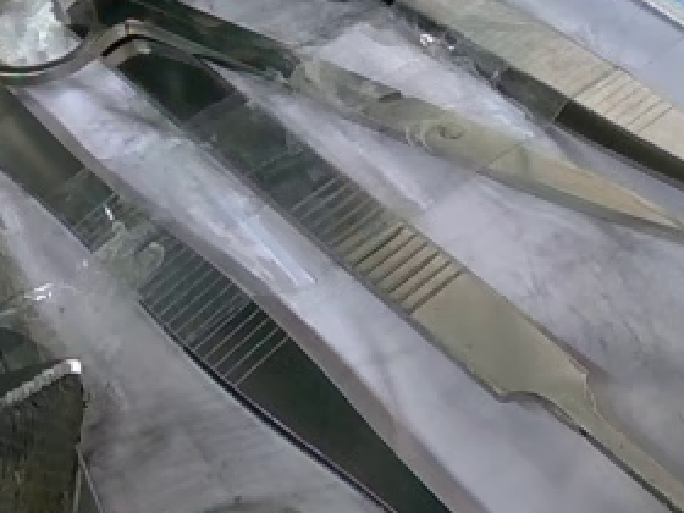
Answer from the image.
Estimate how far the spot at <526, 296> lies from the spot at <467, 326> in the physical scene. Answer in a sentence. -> The segment joining the spot at <467, 326> and the spot at <526, 296> has a length of 8 millimetres.
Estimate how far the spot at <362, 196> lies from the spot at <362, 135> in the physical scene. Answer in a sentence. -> The segment joining the spot at <362, 135> and the spot at <362, 196> has a length of 10 millimetres.
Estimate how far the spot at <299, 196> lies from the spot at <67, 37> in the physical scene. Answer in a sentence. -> The segment joining the spot at <67, 37> and the spot at <299, 196> has a length of 48 millimetres.
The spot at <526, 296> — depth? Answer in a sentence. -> By my estimate, the spot at <526, 296> is 108 millimetres from the camera.
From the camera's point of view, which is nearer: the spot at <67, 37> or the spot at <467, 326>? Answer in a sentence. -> In the depth comparison of the spot at <67, 37> and the spot at <467, 326>, the closer one is the spot at <467, 326>.
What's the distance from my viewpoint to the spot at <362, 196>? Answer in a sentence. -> The camera is separated from the spot at <362, 196> by 120 millimetres.
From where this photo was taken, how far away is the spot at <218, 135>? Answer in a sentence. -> The spot at <218, 135> appears at a camera distance of 128 millimetres.
